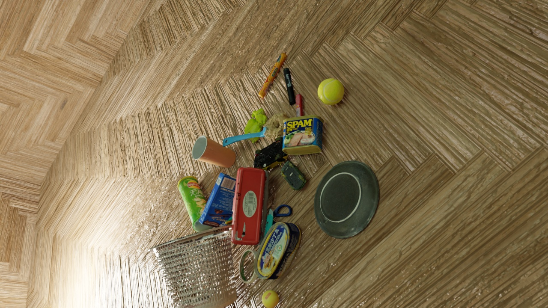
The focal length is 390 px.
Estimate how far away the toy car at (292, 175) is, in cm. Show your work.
Opposite edges: (283, 164), (303, 187)
True size parallel to the image plane ≈ 7.7 cm
Size in pixels = √((303 - 283)² + (187 - 164)²) = 30 px
Distance from the camera = focal length · true size / size in pixels = 390 · 7.7 / 30 = 100.1 cm
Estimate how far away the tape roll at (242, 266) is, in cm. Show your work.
Opposite edges: (247, 249), (248, 284)
True size parallel to the image plane ≈ 9.0 cm
Size in pixels = √((248 - 247)² + (284 - 249)²) = 35 px
Distance from the camera = focal length · true size / size in pixels = 390 · 9.0 / 35 = 100.3 cm
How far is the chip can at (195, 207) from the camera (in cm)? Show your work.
Opposite edges: (185, 176), (205, 230)
True size parallel to the image plane ≈ 18.4 cm
Size in pixels = √((205 - 185)² + (230 - 176)²) = 58 px
Distance from the camera = focal length · true size / size in pixels = 390 · 18.4 / 58 = 123.7 cm
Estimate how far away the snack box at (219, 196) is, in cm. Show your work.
Opposite edges: (233, 177), (211, 226)
True size parallel to the image plane ≈ 15.7 cm
Size in pixels = √((233 - 211)² + (226 - 177)²) = 54 px
Distance from the camera = focal length · true size / size in pixels = 390 · 15.7 / 54 = 113.4 cm
